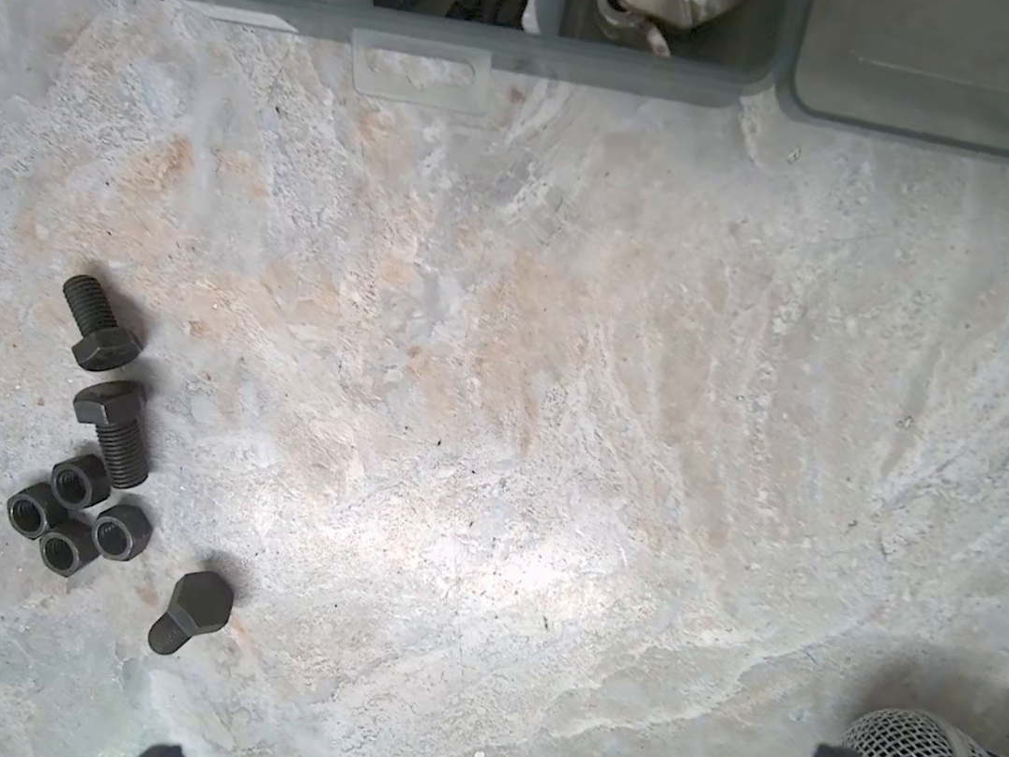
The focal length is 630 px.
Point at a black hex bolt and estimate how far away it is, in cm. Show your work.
Pixel: (108, 346)
Edge pixels: (64, 285), (117, 366)
Apparent span = sqrt((117 - 64)^2 + (366 - 285)^2) = 97 px
Physical span: about 3.8 cm
Distance = focal length * physical span / apparent span = 630 * 3.8 / 97 = 24.7 cm
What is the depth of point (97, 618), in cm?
31.0
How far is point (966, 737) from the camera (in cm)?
22.2
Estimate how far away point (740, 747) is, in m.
0.264
